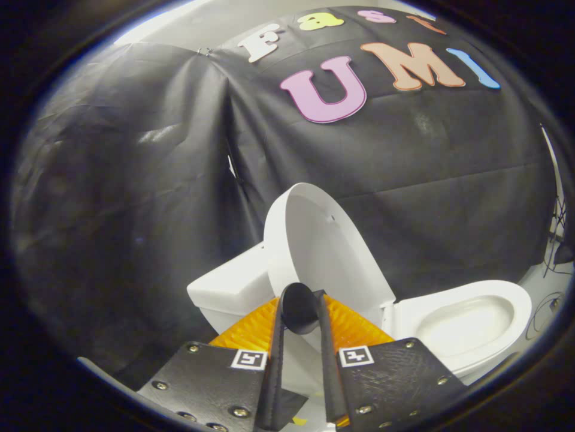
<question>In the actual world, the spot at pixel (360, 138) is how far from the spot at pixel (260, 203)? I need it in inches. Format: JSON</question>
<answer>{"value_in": 17.1}</answer>
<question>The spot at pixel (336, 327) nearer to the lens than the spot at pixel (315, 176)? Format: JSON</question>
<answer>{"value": true}</answer>
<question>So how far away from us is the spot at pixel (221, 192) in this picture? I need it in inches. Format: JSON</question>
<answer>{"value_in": 23.6}</answer>
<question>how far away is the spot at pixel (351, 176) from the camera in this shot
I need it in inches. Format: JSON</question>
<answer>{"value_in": 25.3}</answer>
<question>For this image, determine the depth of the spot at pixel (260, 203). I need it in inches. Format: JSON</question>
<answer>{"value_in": 26.3}</answer>
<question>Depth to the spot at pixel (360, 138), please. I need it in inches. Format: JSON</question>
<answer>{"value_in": 23.5}</answer>
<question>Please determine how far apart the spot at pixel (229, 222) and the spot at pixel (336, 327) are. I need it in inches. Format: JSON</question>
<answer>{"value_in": 22.0}</answer>
